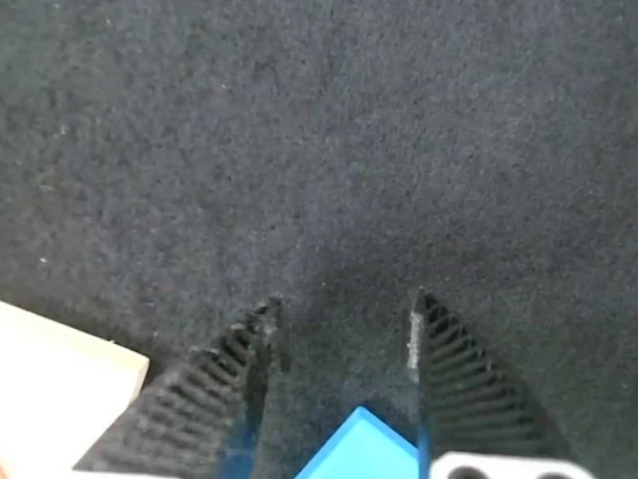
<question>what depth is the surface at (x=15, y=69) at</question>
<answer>Around 12.7 cm</answer>
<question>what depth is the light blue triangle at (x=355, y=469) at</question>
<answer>Around 13.4 cm</answer>
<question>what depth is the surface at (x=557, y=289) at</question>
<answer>Around 13.1 cm</answer>
